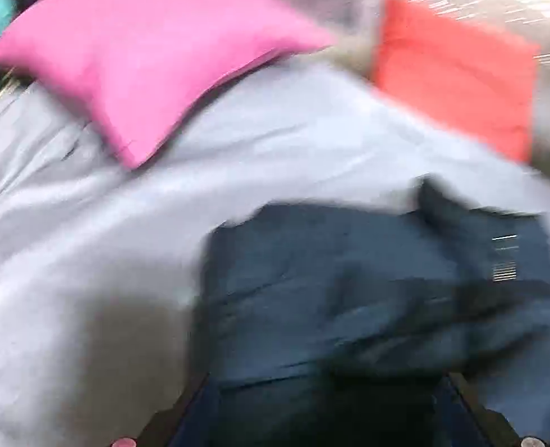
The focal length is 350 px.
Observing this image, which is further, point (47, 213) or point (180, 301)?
point (47, 213)

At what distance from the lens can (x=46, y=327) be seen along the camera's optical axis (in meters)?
0.192

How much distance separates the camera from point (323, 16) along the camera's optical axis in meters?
0.741

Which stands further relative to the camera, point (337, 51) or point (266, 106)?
point (337, 51)

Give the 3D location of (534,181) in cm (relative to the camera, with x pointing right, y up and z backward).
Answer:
(44.9, 9.7, -48.2)

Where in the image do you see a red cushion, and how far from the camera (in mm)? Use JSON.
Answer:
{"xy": [455, 69], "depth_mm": 589}

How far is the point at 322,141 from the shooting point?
16.20 inches

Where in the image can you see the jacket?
(382, 305)

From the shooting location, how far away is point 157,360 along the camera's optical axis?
188mm

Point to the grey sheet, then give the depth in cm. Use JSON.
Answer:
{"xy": [45, 238], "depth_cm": 25.1}

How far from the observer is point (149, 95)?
11.90 inches

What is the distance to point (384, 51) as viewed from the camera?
629mm

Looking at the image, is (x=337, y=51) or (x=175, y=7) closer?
(x=175, y=7)

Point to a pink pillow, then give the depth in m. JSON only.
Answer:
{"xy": [141, 53], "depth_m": 0.291}

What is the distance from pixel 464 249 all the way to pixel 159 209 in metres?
0.254

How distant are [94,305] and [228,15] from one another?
0.336m

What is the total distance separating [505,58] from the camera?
57.8 centimetres

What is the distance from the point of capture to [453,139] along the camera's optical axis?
49.4cm

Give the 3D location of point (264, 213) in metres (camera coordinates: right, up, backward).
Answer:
(-0.008, 0.008, -0.266)

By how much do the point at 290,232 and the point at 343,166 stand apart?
16.9 cm

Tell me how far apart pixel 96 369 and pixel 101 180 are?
20.3cm
